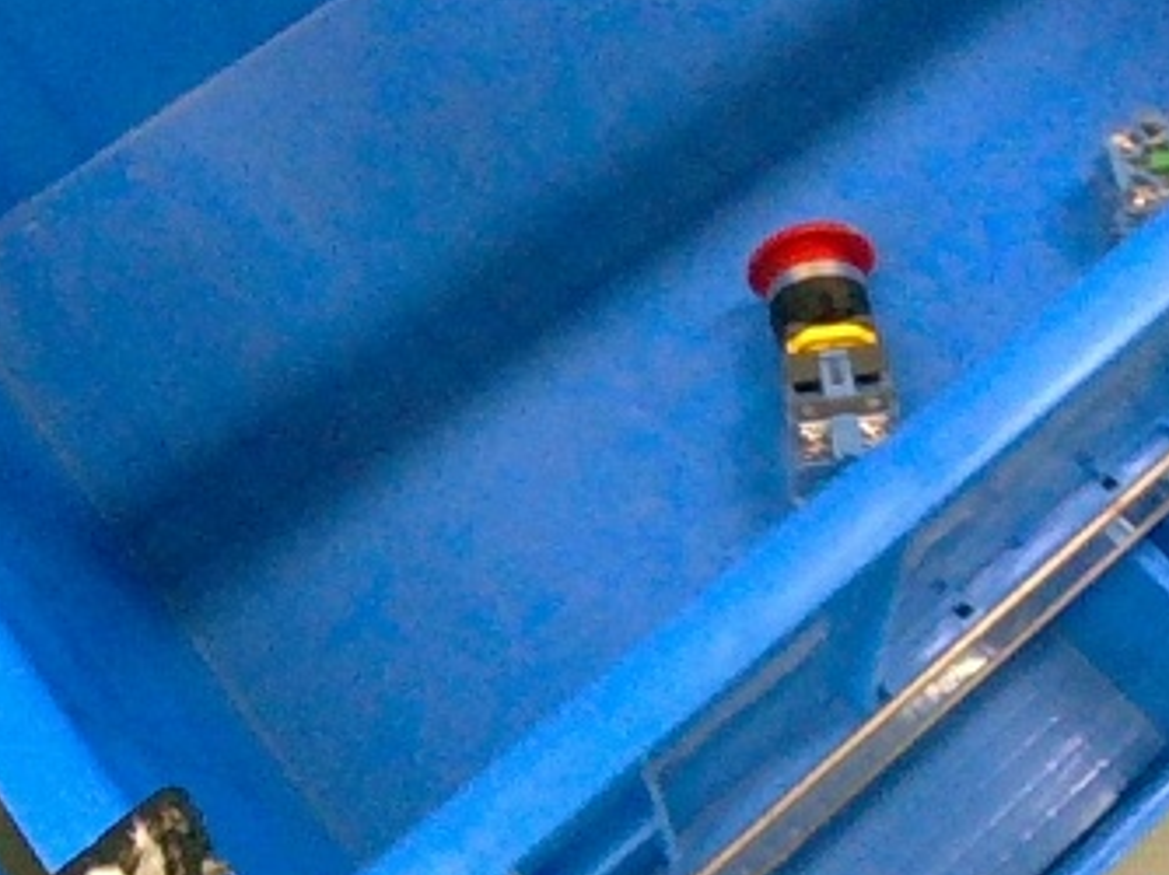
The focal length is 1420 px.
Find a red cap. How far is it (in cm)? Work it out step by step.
Location: (810, 243)
Edges: (745, 268), (868, 239)
Apparent size = sqrt((868 - 745)^2 + (268 - 239)^2) = 126 px
Actual size: about 3.7 cm
Depth = focal length * actual size / apparent size = 1420 * 3.7 / 126 = 41.7 cm
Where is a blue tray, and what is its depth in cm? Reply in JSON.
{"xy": [295, 127], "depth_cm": 47.3}
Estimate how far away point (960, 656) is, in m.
0.390
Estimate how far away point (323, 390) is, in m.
0.437
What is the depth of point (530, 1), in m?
0.493
